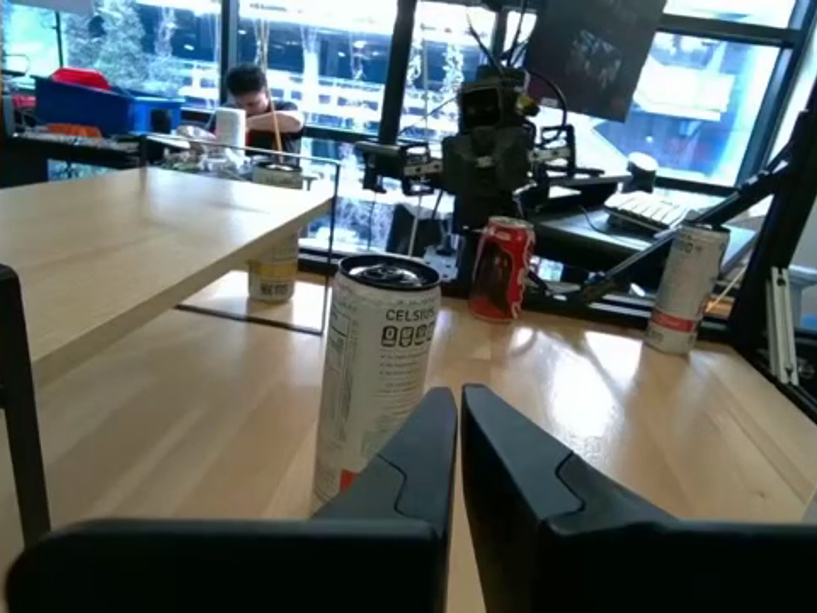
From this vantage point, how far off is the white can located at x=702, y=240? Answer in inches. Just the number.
24.4
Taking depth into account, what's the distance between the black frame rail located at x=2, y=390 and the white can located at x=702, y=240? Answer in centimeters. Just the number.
65.7
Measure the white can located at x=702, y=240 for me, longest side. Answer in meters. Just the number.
0.154
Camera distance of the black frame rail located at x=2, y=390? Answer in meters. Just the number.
0.165
